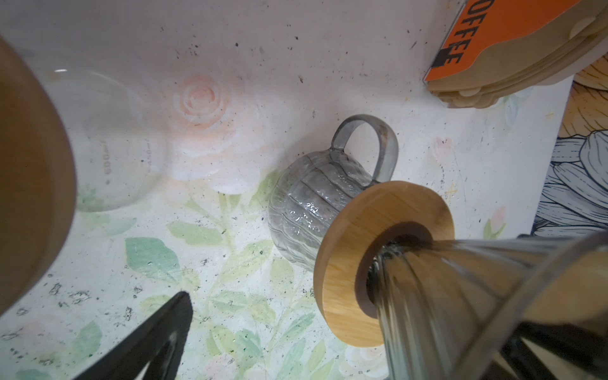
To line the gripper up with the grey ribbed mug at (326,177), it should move 25 millimeters right and 18 millimeters up.
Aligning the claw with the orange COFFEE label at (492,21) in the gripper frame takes 189 millimeters right and 124 millimeters up.
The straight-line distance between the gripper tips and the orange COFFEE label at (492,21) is 289 millimeters.
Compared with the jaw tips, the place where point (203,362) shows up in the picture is lower.
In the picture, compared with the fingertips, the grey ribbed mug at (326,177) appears higher.
